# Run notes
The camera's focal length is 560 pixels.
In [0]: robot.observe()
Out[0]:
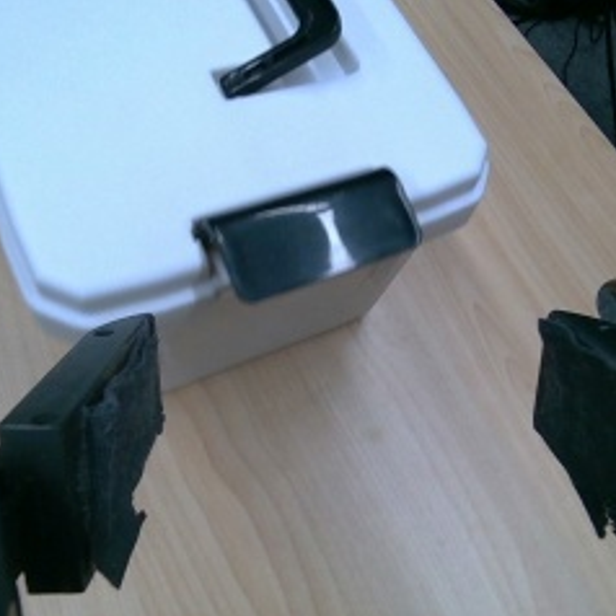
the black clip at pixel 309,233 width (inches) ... 1.2
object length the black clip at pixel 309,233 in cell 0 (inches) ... 2.7
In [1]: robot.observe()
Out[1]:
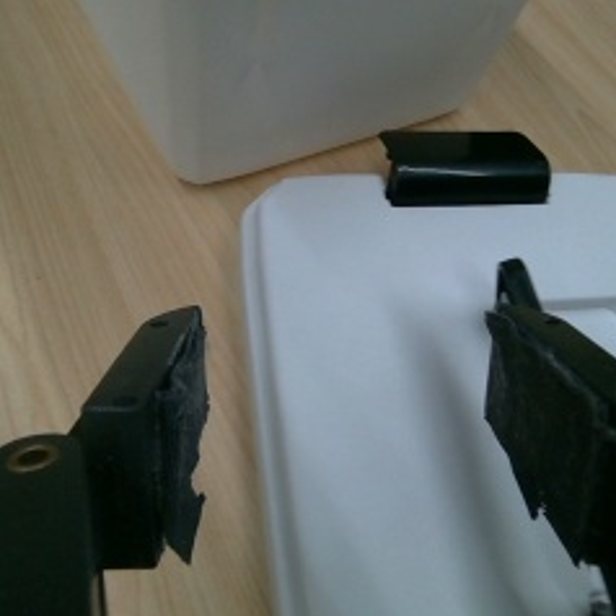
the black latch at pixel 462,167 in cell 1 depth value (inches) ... 8.5
